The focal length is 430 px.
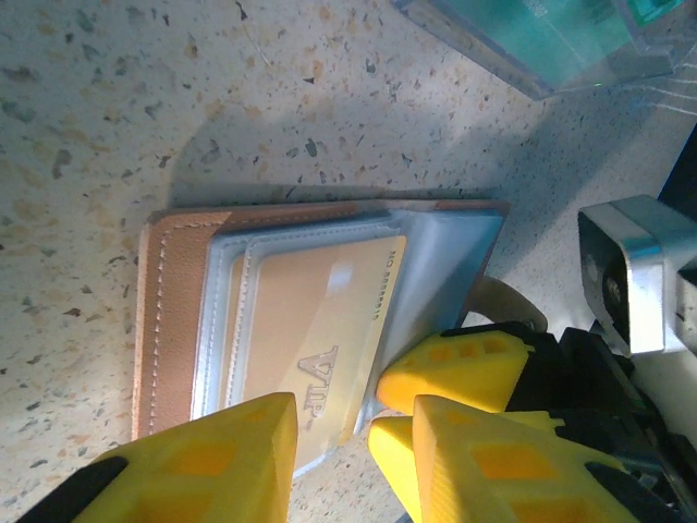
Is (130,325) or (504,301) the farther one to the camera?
(504,301)

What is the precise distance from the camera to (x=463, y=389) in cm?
17.7

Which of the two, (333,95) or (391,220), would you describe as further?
(391,220)

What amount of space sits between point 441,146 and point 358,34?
2.19 inches

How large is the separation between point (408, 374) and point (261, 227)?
4.19 inches

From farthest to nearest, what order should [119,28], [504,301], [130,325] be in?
[504,301], [130,325], [119,28]

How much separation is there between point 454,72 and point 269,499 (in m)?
0.127

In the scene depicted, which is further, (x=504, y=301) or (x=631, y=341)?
(x=504, y=301)

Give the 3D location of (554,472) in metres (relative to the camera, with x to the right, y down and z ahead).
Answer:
(0.030, 0.031, 0.061)

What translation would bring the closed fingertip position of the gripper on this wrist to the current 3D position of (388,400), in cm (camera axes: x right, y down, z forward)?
(1.6, 2.6, 9.0)

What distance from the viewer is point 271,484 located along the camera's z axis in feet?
0.227

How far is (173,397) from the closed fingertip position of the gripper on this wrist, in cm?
4.4

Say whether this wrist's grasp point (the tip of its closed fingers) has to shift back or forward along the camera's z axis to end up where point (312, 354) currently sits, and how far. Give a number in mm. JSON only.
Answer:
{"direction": "forward", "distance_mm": 32}

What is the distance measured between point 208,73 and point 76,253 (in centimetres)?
4.2

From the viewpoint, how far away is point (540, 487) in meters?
0.057

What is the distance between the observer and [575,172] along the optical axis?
0.260m

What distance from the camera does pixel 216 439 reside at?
0.231ft

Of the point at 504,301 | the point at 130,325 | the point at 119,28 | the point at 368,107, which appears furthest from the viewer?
the point at 504,301

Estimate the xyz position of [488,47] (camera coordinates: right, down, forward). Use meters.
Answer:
(0.046, -0.070, 0.138)

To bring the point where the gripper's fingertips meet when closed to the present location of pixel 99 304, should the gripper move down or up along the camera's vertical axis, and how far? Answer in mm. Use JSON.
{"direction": "up", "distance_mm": 25}

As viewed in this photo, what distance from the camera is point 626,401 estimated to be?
14.4 centimetres

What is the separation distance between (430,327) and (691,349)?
0.092m

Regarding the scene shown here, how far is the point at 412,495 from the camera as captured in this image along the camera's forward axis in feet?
0.473

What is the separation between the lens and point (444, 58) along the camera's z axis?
12.8 centimetres

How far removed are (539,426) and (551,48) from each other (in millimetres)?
127

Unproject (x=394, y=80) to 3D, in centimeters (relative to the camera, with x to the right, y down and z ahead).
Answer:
(1.3, -5.0, 11.7)

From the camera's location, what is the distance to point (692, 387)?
13.6 centimetres
